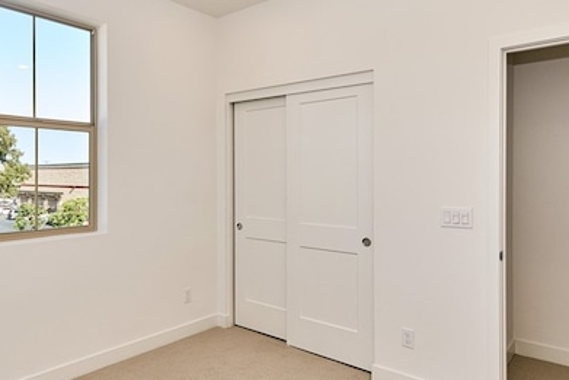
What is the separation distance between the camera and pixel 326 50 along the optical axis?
11.4 feet

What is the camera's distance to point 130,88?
3.40 m

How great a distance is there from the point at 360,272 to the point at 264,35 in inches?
79.2

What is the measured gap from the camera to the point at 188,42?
390 centimetres

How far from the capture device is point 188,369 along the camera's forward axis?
3.19m

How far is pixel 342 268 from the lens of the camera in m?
3.50

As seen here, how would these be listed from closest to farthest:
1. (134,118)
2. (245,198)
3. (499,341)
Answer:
(499,341) → (134,118) → (245,198)

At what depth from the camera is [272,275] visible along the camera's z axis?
3973 mm

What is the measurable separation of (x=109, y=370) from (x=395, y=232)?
2.18 m

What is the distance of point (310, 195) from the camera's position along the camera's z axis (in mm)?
3652

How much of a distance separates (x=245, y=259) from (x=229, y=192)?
0.62 metres

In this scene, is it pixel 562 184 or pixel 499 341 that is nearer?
pixel 499 341

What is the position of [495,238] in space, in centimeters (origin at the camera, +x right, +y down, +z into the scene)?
(114, 27, 276)

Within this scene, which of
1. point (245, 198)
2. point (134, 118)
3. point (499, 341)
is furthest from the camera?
point (245, 198)

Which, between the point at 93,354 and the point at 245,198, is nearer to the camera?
the point at 93,354

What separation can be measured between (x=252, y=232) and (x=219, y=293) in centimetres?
66

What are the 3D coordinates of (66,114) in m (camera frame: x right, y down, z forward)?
(-1.52, -0.53, 3.08)

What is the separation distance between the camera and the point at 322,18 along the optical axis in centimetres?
350

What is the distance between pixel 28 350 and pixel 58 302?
345 millimetres

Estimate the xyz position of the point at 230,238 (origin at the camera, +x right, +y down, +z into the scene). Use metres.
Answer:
(-0.50, 0.44, 4.18)

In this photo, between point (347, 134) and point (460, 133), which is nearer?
point (460, 133)

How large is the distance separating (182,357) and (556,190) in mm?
3005

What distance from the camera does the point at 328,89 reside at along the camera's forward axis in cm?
354
